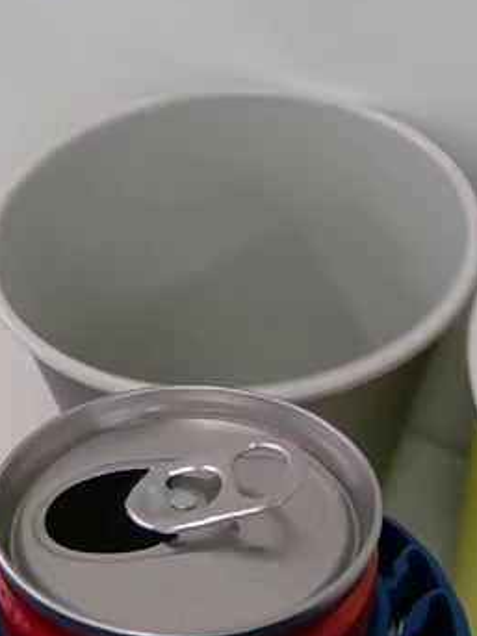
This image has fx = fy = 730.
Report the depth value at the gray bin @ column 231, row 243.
427 millimetres
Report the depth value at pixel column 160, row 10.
380 millimetres
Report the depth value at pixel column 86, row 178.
372 millimetres
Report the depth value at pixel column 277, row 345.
460 millimetres
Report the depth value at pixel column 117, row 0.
389 millimetres
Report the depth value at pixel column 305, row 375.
462 millimetres
